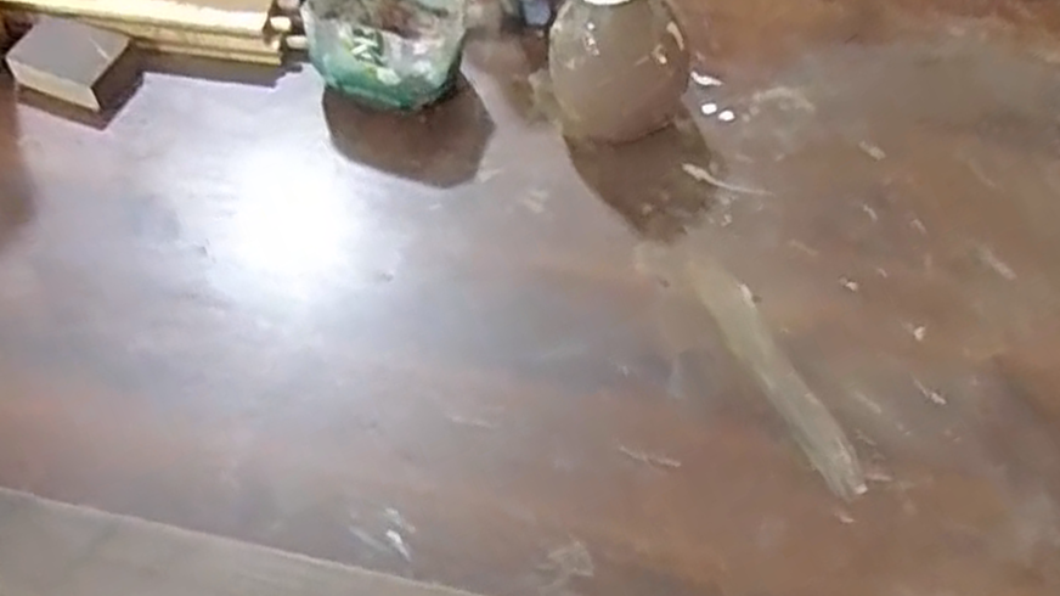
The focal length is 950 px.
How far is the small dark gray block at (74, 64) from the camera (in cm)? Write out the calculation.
Edges: (14, 43), (111, 76)
Actual size ≈ 7.1 cm
Apparent size = √((111 - 14)² + (76 - 43)²) = 102 px
Distance = focal length · actual size / apparent size = 950 · 7.1 / 102 = 66.1 cm
